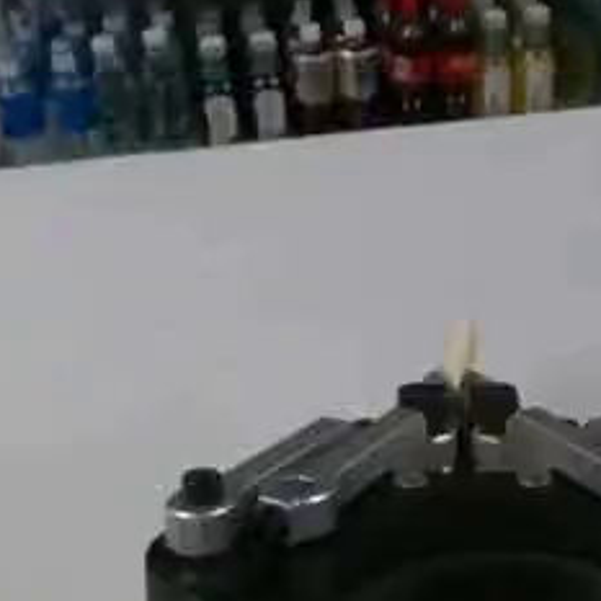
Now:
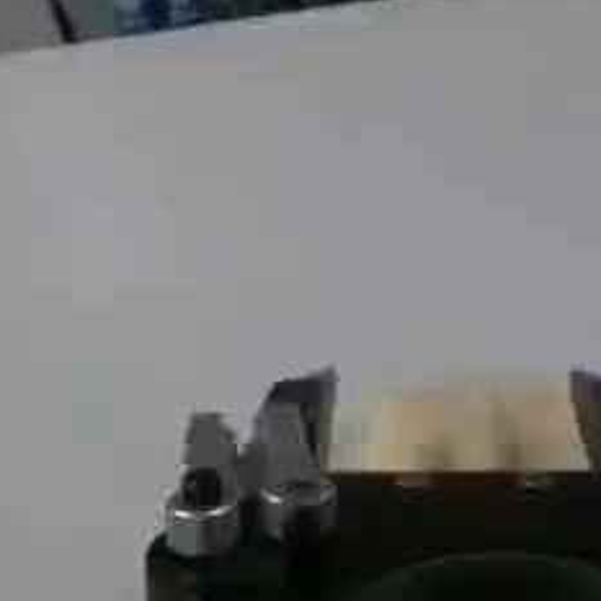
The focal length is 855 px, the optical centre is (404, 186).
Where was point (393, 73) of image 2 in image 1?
[314, 243]
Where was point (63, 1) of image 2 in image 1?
out of view
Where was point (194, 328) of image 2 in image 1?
out of view
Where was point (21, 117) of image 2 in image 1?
out of view
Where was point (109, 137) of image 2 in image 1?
out of view
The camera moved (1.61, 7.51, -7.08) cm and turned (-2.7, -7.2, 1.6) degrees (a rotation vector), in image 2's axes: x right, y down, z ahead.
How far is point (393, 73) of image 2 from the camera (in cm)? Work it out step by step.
Match in image 1: (314, 243)
Lens distortion: small
Without the rotation = (314, 243) rotated by (2.7, 7.2, -1.6) degrees = (423, 203)
Shift in y = 203 - 73 = 130 px
Pixels from centre = 203 - 186 = 17 px
Depth = (focal length * move down - pixels from centre * move ahead) / shift = (855 * 7.51 - 17 * (-7.08)) / 130 = (6421.05 - (-120.36)) / 130 = 6541.41 / 130 = 50.3 cm
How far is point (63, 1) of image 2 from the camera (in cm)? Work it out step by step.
Match in image 1: out of view, so can't triangulate
Depth by eye: about 123.4 cm
